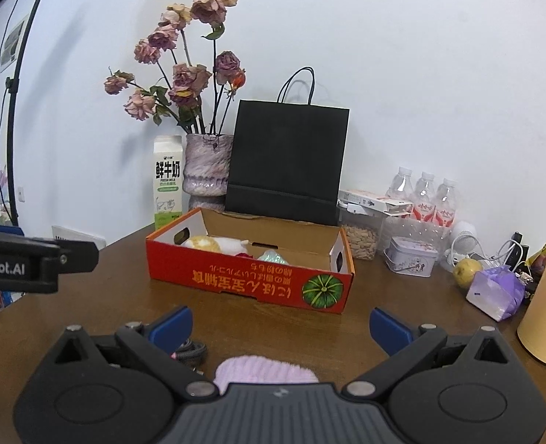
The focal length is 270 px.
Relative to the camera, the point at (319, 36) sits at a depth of 0.585 m.
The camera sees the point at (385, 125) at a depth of 0.610 m.
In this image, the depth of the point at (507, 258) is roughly 0.563 m.
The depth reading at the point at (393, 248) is 0.569 m.
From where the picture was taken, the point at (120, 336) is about 0.073 m away.
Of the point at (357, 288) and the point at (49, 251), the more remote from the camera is the point at (357, 288).
